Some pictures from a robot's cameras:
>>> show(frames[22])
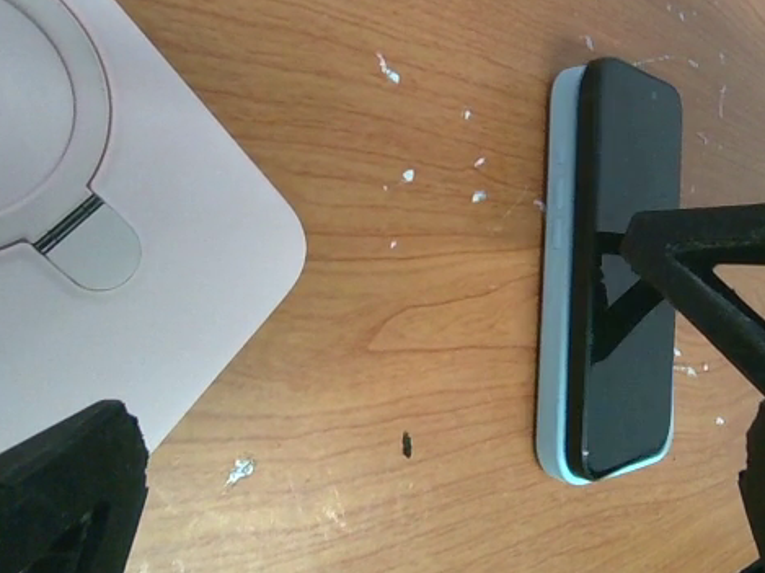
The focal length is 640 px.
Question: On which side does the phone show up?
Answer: right

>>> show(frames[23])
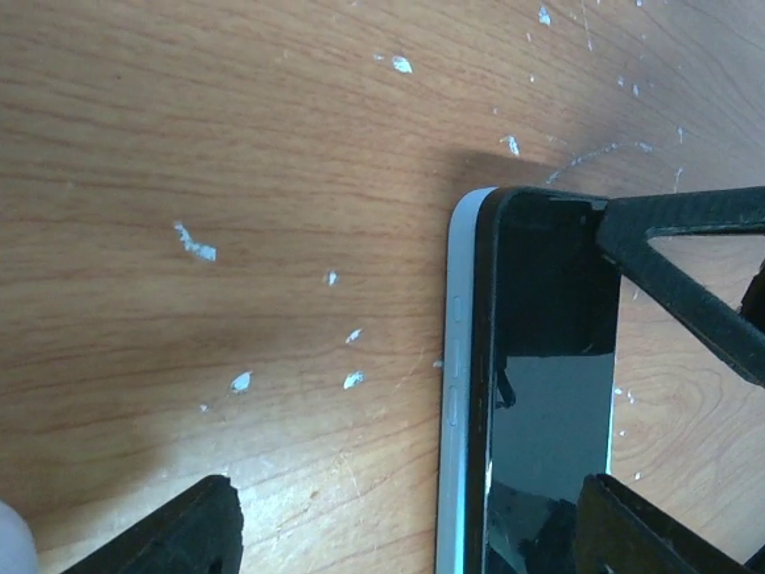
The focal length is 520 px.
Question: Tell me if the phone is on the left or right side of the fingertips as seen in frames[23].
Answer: right

